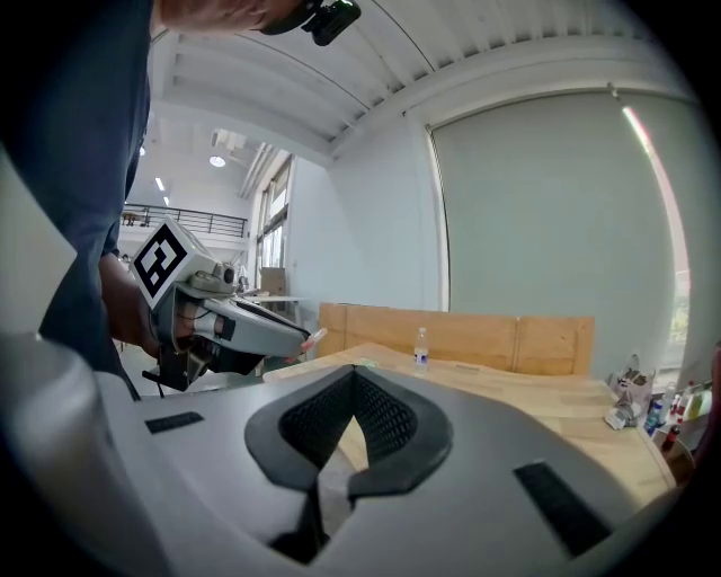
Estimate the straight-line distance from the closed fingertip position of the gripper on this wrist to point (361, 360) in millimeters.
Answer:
906

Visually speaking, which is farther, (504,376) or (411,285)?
(411,285)

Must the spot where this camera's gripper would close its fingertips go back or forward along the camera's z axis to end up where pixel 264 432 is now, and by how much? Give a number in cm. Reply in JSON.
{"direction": "back", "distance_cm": 6.6}

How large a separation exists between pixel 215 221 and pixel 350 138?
22.662ft

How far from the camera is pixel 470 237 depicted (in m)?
1.03

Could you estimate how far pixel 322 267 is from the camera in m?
1.93

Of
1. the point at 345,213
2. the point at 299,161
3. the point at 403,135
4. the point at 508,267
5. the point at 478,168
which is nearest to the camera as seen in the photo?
the point at 508,267

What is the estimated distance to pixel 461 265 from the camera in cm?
106.7

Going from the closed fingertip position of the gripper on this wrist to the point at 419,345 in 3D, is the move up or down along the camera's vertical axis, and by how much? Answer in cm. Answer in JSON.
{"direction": "down", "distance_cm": 21.9}

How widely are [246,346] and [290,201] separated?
3.37 meters

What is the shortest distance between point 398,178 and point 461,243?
2.377ft

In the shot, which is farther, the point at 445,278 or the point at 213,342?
the point at 445,278

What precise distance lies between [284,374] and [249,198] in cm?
830.3

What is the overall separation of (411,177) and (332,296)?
1327 mm

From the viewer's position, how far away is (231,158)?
4.25m

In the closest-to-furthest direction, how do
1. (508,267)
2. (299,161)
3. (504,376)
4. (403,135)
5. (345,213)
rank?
(504,376) → (508,267) → (403,135) → (345,213) → (299,161)

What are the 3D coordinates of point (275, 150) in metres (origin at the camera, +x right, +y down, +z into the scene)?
(-2.547, -4.048, 3.986)

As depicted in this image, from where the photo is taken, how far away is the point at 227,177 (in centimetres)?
508.7

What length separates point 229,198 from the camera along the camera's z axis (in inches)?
219.63

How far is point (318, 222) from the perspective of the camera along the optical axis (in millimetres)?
2049

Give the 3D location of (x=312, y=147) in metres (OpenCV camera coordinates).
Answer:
(-0.556, -1.606, 1.613)

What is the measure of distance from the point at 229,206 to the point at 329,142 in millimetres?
6501

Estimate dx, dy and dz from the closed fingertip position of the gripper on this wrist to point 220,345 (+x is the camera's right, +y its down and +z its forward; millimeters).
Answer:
(-140, 9, 36)

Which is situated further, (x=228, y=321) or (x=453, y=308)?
(x=453, y=308)

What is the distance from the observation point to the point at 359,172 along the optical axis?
155.2cm

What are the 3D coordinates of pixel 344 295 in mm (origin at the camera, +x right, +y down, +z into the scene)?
(-161, 98, 1646)

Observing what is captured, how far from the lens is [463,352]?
839 mm
